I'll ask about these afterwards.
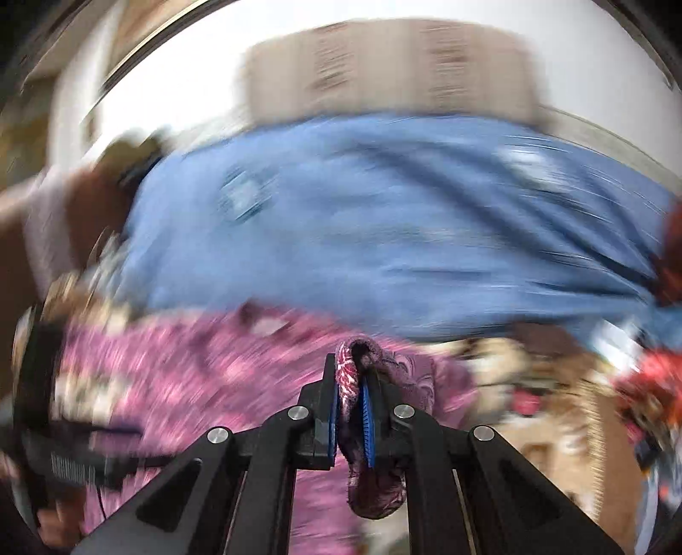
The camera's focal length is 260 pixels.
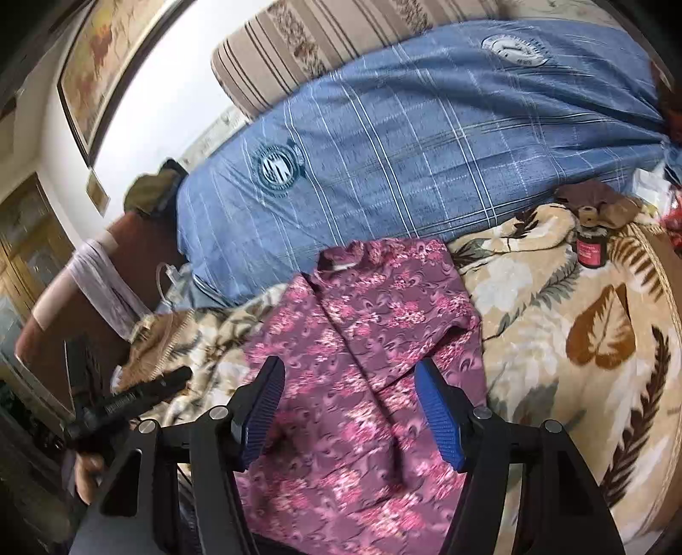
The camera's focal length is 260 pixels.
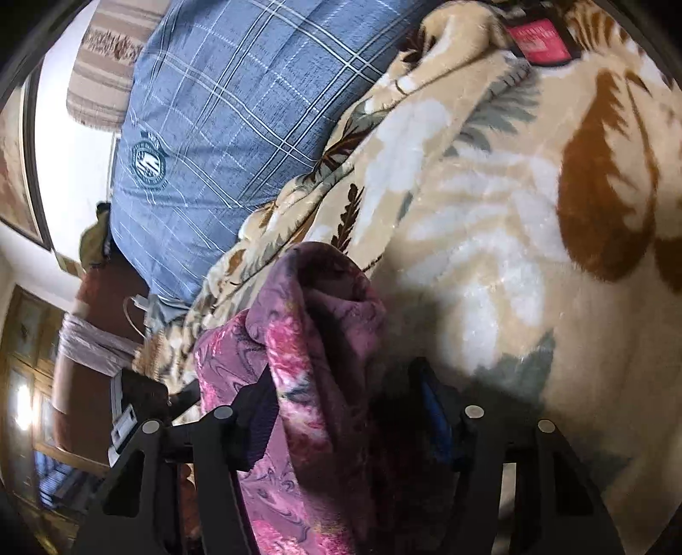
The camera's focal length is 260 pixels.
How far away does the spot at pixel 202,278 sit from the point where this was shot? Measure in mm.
590

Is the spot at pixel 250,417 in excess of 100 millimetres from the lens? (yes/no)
no

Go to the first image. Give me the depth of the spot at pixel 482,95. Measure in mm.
376

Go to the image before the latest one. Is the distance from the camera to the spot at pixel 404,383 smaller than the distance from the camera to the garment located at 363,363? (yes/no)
yes

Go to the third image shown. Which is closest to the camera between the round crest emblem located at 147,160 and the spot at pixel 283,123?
spot at pixel 283,123

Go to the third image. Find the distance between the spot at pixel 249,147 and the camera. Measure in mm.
326

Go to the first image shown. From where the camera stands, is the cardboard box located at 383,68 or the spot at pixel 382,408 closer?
spot at pixel 382,408

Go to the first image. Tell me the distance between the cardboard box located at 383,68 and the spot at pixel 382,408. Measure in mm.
612

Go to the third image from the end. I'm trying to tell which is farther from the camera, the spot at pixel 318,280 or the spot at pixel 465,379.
spot at pixel 318,280

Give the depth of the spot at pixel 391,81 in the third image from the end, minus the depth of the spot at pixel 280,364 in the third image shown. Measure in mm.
334

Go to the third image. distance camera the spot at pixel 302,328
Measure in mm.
84

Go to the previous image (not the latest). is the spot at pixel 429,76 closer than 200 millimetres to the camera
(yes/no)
no

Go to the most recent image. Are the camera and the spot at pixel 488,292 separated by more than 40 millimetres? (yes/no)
yes

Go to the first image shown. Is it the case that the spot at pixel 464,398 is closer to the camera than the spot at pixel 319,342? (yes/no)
yes

